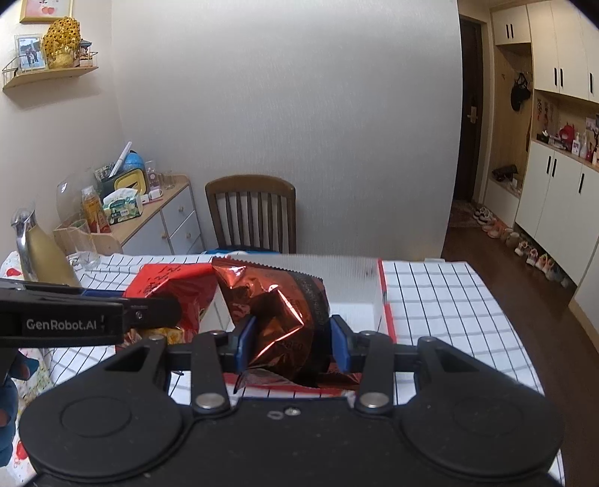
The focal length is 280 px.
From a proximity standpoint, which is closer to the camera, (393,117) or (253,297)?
(253,297)

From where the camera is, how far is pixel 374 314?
0.486 meters

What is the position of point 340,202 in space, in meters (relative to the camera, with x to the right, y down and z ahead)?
(0.216, -0.243, 1.254)

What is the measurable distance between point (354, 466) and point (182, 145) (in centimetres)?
134.6

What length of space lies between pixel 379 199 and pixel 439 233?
38.6 cm

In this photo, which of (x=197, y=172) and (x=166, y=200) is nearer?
(x=166, y=200)

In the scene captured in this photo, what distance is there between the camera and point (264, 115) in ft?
3.501

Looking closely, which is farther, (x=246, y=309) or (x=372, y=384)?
(x=246, y=309)

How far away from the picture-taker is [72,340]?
8.9cm

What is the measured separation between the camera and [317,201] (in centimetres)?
125.9

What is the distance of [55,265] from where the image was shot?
445 millimetres

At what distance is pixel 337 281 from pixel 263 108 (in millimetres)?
884

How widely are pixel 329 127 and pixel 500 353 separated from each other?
3.359 feet

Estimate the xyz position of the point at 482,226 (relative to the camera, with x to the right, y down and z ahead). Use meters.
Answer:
(1.807, -0.280, 2.214)

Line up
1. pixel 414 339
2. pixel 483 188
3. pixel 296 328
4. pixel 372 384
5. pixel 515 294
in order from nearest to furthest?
pixel 372 384, pixel 296 328, pixel 414 339, pixel 515 294, pixel 483 188

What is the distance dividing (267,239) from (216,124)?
589mm

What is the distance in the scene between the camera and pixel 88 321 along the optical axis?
9.5 centimetres

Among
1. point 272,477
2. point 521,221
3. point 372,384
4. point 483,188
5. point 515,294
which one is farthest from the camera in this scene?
point 483,188

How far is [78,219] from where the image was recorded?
740 millimetres

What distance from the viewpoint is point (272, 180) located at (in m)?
1.139

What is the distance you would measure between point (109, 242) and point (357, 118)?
3.417 ft

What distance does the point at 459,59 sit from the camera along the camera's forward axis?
82.5cm

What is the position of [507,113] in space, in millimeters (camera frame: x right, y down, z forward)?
(2198, -1462, 1942)
